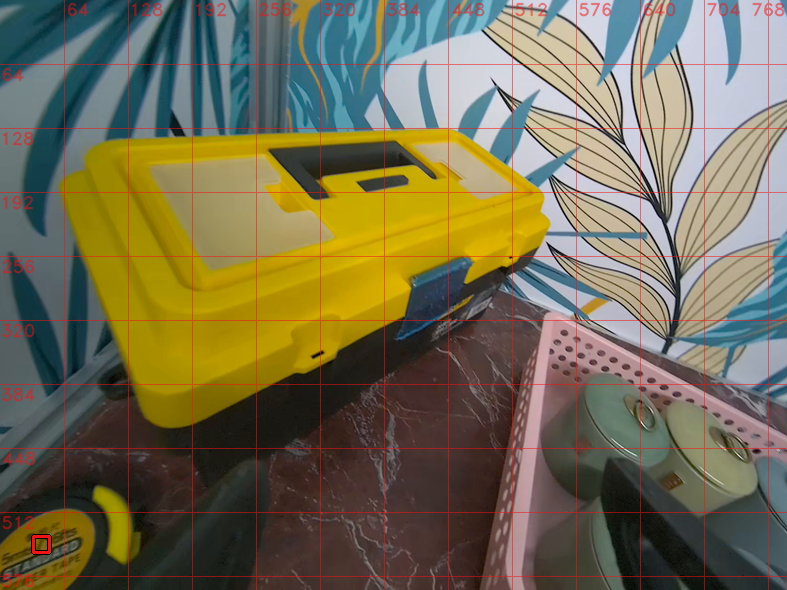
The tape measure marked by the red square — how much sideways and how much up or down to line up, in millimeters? Adjust 209 millimetres left and 116 millimetres down.
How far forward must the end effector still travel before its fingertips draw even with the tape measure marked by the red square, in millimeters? Roughly 44 millimetres ahead of the tips.
